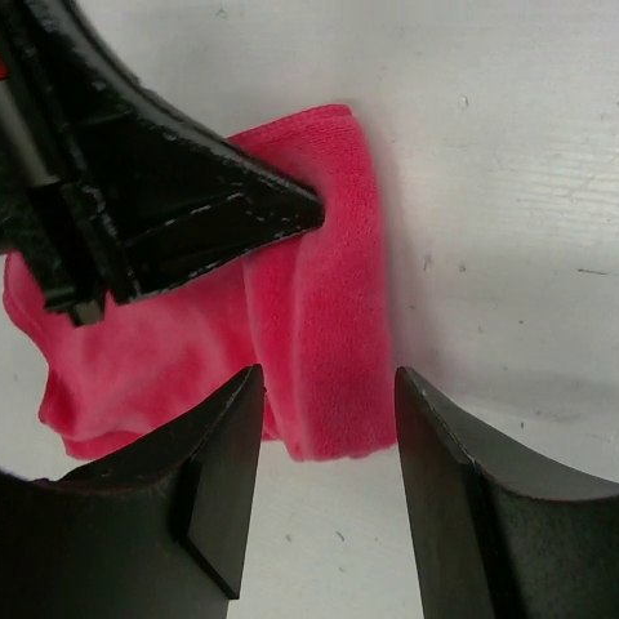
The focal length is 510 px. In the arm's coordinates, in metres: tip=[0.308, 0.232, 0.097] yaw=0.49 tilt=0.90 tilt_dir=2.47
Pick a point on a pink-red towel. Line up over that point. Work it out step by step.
Pink-red towel: pixel (294, 308)
Where the gripper would land: (415, 346)
Error right in the picture: about -0.039 m
Error up in the picture: about 0.018 m
Picture right, in the arm's axes = (cos(yaw), sin(yaw)) = (cos(0.49), sin(0.49)) = (0.882, 0.471)
Picture up, in the arm's axes = (-sin(yaw), cos(yaw)) = (-0.471, 0.882)
Move = error right * picture right + error up * picture up = -0.039 * (0.882, 0.471) + 0.018 * (-0.471, 0.882) = (-0.043, -0.002) m
New position = tip + move = (0.308, 0.232) + (-0.043, -0.002) = (0.265, 0.230) m
Length of the move = sqrt((-0.043)^2 + (-0.002)^2) = 0.043 m
Lined up to begin with (within 0.02 m)? 0.043 >= 0.02, so no
